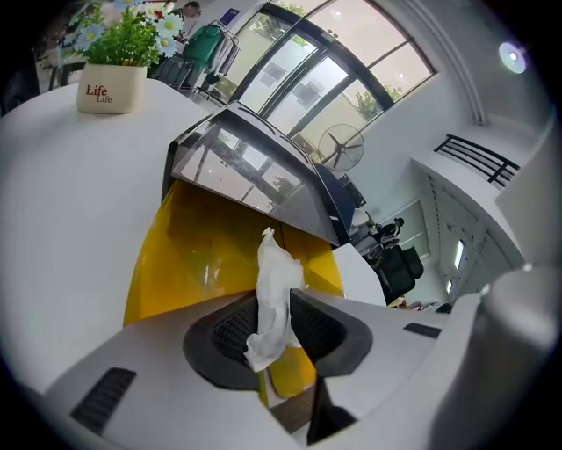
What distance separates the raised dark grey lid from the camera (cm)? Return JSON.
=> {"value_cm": 11}
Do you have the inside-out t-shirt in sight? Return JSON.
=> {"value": false}
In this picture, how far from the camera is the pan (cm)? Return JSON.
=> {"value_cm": null}
